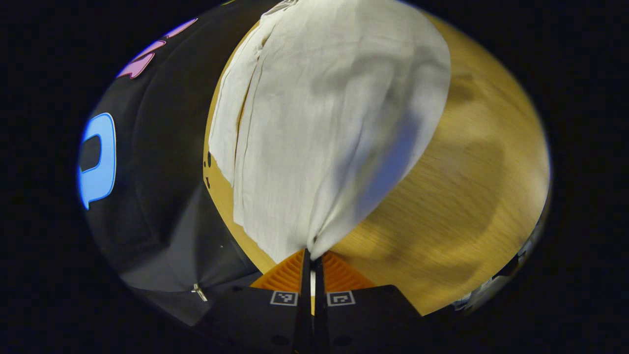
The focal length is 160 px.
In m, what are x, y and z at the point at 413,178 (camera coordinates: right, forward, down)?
(0.054, 0.074, -0.001)

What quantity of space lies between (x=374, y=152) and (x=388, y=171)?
0.014 metres

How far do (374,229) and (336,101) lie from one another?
10.1cm

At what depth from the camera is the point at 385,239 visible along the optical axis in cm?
8.8

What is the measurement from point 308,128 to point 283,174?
0.178 ft

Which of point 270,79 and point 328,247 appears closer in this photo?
point 328,247

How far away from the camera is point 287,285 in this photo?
70 millimetres

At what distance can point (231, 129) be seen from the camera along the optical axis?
229 millimetres

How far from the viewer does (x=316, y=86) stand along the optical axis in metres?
0.102

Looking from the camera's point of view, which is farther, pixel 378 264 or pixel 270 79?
pixel 270 79

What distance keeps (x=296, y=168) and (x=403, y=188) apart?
86mm

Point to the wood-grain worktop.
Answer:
[457, 206]

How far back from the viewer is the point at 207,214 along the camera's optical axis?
1.692ft

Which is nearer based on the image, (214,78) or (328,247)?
(328,247)

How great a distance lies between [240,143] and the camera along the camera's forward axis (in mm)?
201

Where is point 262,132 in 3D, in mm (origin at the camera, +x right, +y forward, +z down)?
(-58, 159, -59)

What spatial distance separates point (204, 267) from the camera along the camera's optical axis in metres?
0.401

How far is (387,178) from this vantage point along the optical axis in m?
0.082
